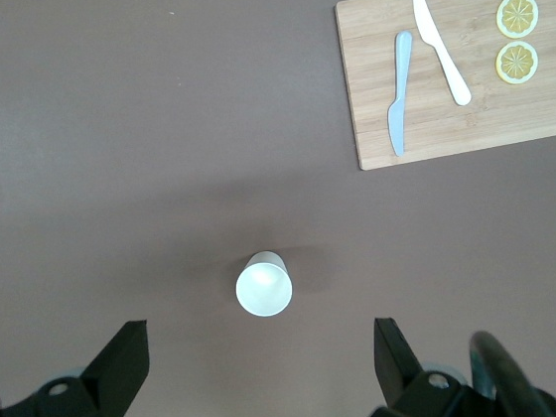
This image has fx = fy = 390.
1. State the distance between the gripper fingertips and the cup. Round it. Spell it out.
fifteen inches
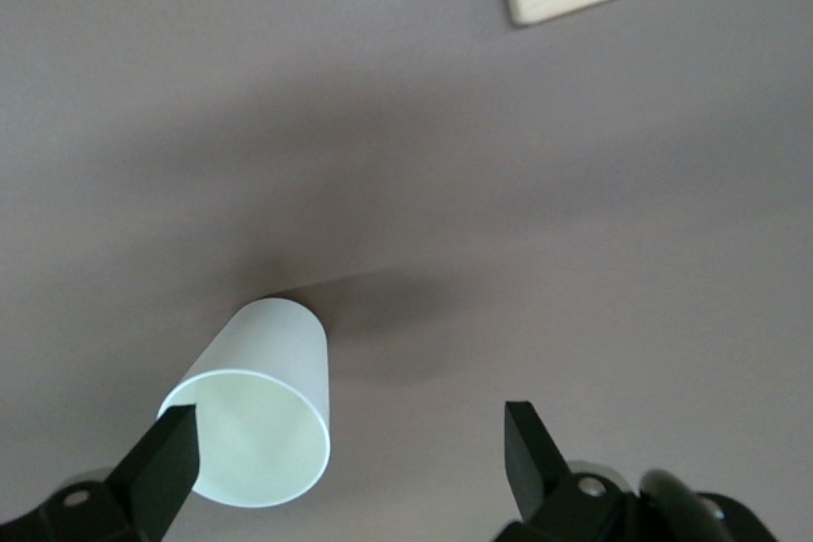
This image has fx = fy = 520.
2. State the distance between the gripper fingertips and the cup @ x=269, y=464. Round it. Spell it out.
four inches
